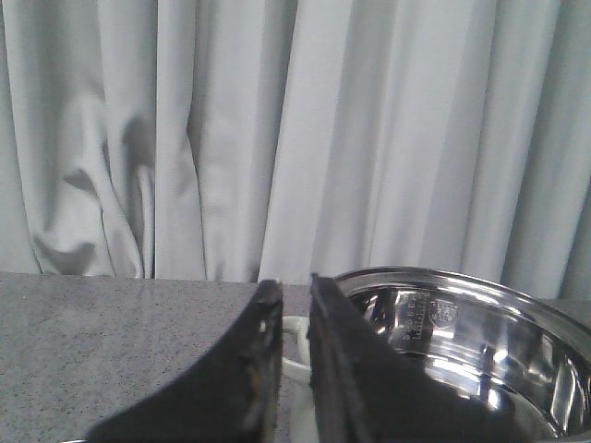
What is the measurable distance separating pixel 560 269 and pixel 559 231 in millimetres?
68

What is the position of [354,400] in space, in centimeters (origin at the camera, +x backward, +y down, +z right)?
(-6.1, 2.6, 0.8)

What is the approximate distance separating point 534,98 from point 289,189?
0.40 metres

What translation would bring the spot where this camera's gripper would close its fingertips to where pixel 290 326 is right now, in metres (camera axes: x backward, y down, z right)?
(-0.270, 0.071, -0.004)

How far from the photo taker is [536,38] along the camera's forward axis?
2.196ft

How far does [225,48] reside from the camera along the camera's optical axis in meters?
0.63

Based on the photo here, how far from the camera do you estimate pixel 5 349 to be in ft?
1.70

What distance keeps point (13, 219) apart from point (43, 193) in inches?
2.52

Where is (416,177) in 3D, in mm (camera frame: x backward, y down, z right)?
(-701, -39, 186)

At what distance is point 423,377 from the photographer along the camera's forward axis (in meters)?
0.07

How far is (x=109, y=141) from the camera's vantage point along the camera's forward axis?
2.119ft

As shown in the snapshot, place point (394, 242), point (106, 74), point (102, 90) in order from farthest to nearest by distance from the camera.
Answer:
point (394, 242) → point (102, 90) → point (106, 74)

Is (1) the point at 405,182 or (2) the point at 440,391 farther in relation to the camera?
(1) the point at 405,182

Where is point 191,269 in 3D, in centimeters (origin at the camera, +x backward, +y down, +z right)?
(-73.3, 10.8, -16.8)

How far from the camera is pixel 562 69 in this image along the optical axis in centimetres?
70.7

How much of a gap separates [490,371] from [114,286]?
1.714 ft

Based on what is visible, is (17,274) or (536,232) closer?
(17,274)

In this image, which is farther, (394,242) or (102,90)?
(394,242)

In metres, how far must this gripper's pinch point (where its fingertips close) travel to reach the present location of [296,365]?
0.23

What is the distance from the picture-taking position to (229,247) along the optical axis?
0.73m

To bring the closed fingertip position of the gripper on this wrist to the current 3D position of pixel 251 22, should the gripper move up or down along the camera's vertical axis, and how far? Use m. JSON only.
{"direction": "up", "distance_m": 0.275}

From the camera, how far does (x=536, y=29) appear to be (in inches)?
26.24

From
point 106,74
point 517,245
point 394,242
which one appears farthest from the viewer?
point 517,245

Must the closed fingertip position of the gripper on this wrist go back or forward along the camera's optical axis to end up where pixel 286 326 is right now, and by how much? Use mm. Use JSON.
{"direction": "forward", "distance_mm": 270}

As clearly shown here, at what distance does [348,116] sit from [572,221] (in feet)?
1.35

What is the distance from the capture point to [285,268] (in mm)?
738

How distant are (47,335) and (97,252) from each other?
0.18m
